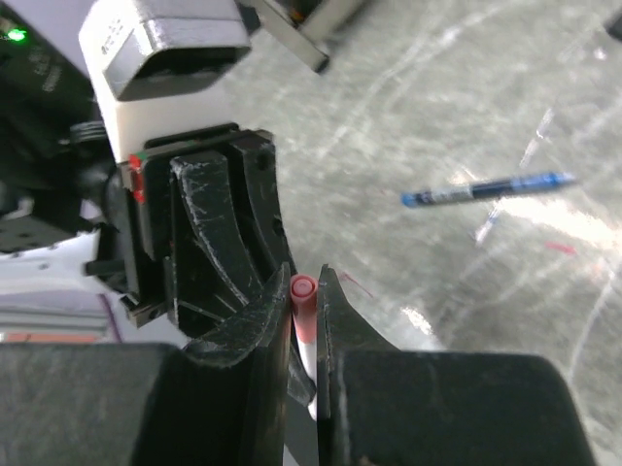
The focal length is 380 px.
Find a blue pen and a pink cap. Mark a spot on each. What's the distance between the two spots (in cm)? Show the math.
Blue pen: at (547, 182), depth ≈ 24.3 cm
Pink cap: at (303, 285), depth ≈ 12.3 cm
Gap in the image plane ≈ 16.0 cm
Depth gap = 24.3 - 12.3 = 12.0 cm
Straight-line distance = √(gap in the image plane² + depth gap²) = √(16.0² + 12.0²) = 20.0 cm
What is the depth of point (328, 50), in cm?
43.9
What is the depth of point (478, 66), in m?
0.304
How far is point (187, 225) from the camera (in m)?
0.164
